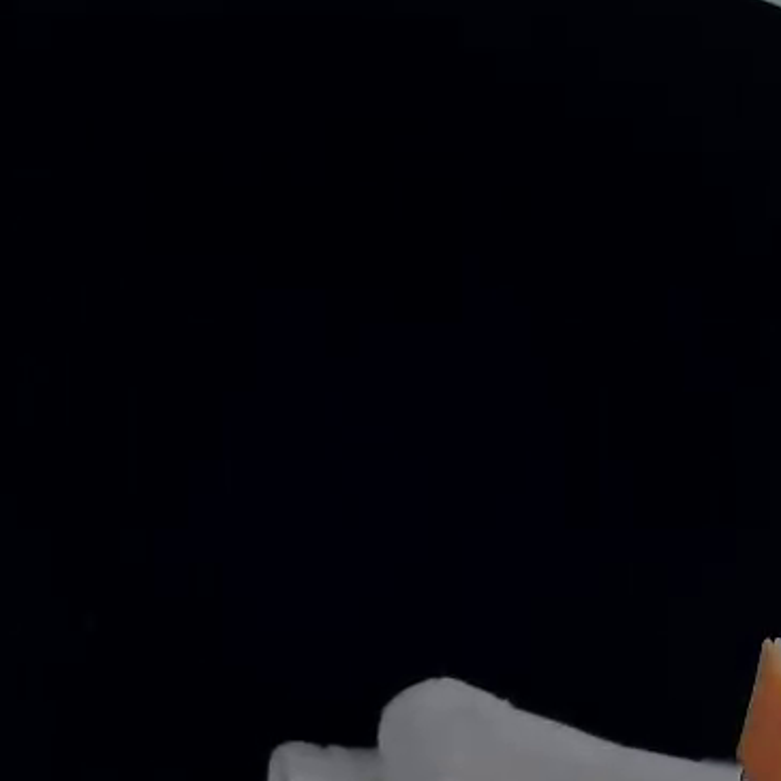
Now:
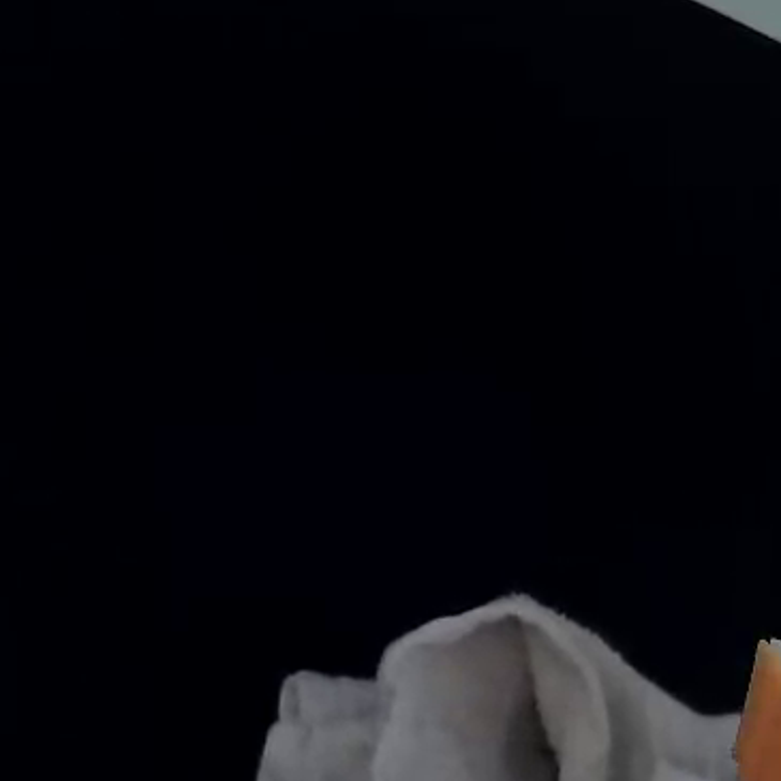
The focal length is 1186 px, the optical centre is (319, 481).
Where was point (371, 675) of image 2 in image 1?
[367, 742]
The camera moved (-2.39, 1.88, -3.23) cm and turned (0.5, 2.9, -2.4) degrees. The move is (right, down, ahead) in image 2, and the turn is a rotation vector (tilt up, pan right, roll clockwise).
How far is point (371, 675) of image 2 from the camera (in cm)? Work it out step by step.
In image 1: (367, 742)
Lens distortion: small
Corrected for the turn = (367, 742) rotated by (-0.5, -2.9, 2.4) degrees = (296, 753)
Shift in y = 753 - 675 = 78 px
Pixels from centre = 753 - 481 = 272 px
Depth = (focal length * move down - pixels from centre * move ahead) / shift = (1186 * 1.88 - 272 * (-3.23)) / 78 = (2229.68 - (-878.56)) / 78 = 3108.24 / 78 = 39.8 cm
